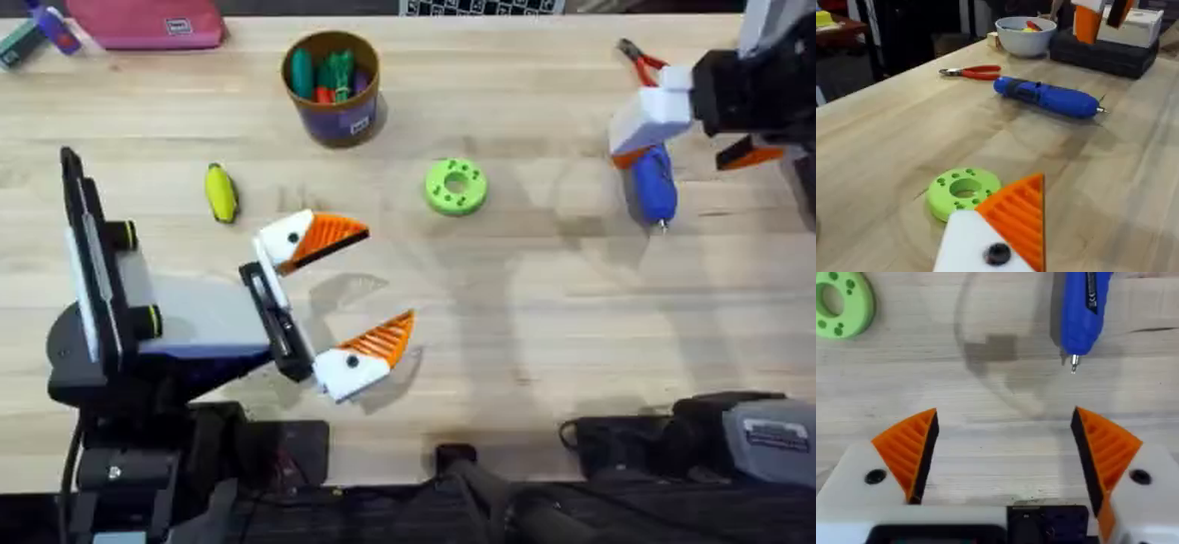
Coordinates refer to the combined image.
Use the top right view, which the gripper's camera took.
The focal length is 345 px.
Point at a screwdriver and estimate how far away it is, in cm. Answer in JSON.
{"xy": [1044, 96], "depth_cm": 60.9}
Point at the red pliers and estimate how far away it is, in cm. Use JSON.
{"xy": [971, 71], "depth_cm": 75.8}
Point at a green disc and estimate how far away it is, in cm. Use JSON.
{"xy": [964, 190], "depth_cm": 43.2}
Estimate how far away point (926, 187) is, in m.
0.443
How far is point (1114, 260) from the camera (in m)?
0.360
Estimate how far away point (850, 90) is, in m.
2.822
